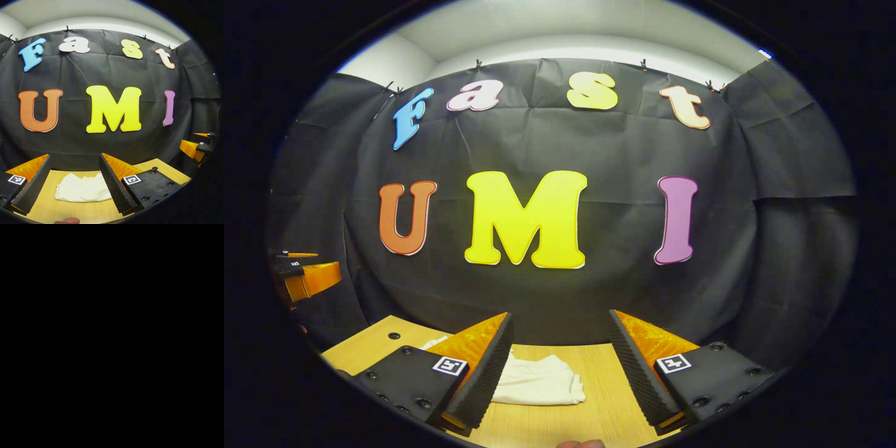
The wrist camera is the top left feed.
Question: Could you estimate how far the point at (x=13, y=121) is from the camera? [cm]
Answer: 38.6

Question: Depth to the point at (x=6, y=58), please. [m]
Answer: 0.328

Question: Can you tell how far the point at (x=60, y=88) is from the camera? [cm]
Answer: 49.8

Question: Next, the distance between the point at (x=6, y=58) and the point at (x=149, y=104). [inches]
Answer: 45.8

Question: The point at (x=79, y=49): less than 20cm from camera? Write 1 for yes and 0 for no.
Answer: 0

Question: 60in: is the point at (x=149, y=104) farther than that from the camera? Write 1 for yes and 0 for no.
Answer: 0

